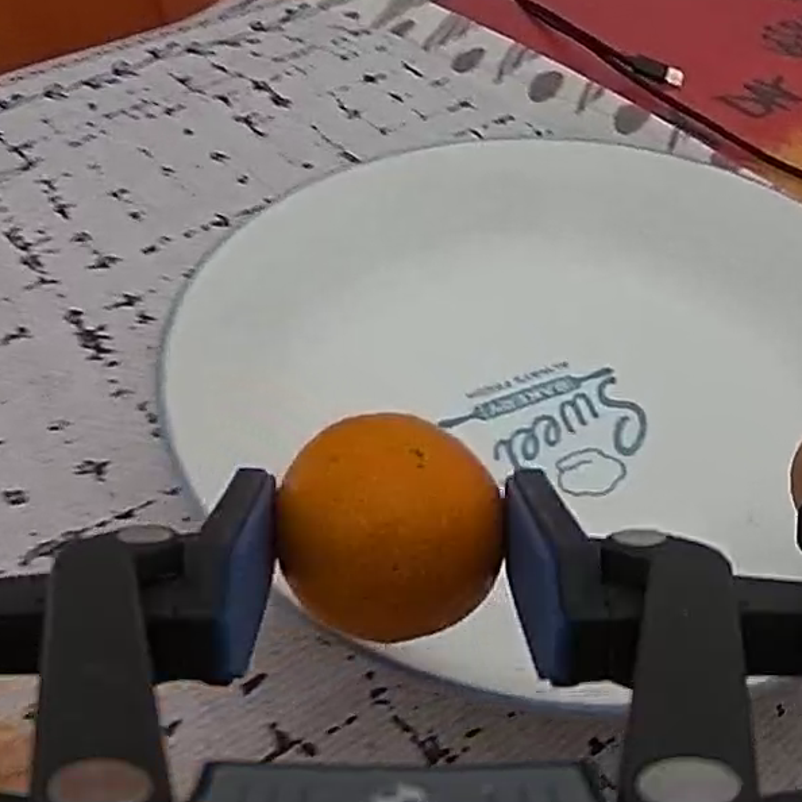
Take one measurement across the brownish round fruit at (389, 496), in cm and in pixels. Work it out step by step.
Physical size ≈ 3.3 cm
Edge pixels: (389, 413), (389, 642)
Size in pixels = 642 − 413 = 229 px
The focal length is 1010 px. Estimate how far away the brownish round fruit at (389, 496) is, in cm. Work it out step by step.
Distance from the camera = focal length × physical size / size in pixels = 1010 × 3.3 / 229 = 14.6 cm
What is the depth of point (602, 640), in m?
0.10
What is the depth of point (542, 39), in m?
0.50
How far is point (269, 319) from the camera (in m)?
0.27
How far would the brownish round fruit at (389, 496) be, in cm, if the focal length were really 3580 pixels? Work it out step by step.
Distance from the camera = focal length × physical size / size in pixels = 3580 × 3.3 / 229 = 51.6 cm
